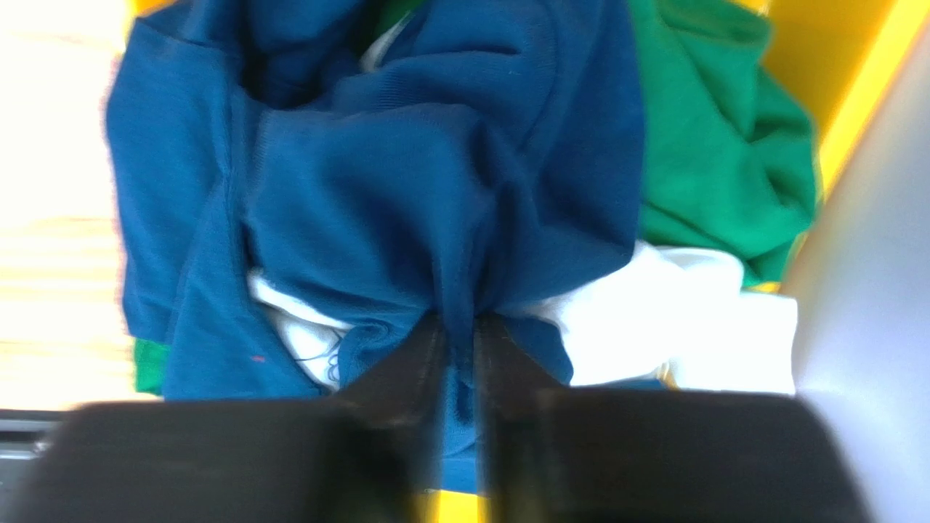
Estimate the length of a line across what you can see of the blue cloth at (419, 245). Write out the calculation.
Physical span: about 16.5 cm
Endpoints: (126, 245), (632, 245)
Apparent span = 632 - 126 = 506 px
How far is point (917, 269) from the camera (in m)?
0.149
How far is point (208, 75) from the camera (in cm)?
13.2
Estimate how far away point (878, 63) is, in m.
0.143
